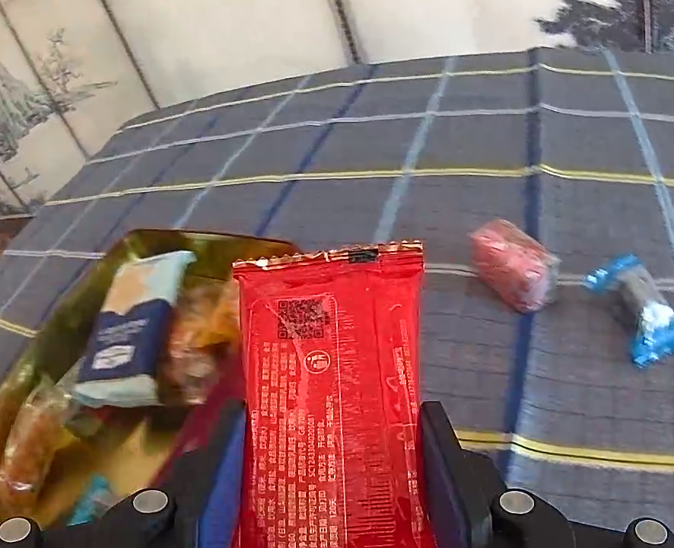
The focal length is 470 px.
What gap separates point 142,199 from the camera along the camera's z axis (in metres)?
0.507

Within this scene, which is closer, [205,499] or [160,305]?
[205,499]

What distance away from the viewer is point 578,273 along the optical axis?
0.253 metres

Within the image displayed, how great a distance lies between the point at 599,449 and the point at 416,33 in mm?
698

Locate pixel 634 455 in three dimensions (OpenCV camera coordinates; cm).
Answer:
(13.6, 8.1, 16.9)

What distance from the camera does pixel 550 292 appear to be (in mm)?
241

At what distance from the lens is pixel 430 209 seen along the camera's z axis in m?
0.335

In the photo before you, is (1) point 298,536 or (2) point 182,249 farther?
(2) point 182,249

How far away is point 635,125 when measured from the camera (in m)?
0.343

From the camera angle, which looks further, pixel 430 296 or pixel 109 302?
pixel 109 302

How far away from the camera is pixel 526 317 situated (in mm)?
244

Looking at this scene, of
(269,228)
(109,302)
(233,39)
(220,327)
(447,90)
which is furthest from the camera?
(233,39)

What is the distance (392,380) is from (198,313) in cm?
21.1

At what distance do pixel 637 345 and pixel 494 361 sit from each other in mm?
77

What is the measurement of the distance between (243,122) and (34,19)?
0.901 meters

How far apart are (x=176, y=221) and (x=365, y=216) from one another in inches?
7.85

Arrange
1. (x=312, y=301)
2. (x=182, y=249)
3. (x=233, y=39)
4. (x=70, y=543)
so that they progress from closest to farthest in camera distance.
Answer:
(x=70, y=543) → (x=312, y=301) → (x=182, y=249) → (x=233, y=39)

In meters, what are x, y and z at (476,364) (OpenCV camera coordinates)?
(0.073, 0.046, 0.233)

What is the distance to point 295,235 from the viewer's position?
0.361m

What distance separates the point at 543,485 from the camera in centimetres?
17.6

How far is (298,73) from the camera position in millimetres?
818

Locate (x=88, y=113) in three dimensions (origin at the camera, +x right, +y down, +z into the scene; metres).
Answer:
(-0.694, -0.458, 1.128)

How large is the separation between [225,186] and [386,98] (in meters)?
0.208
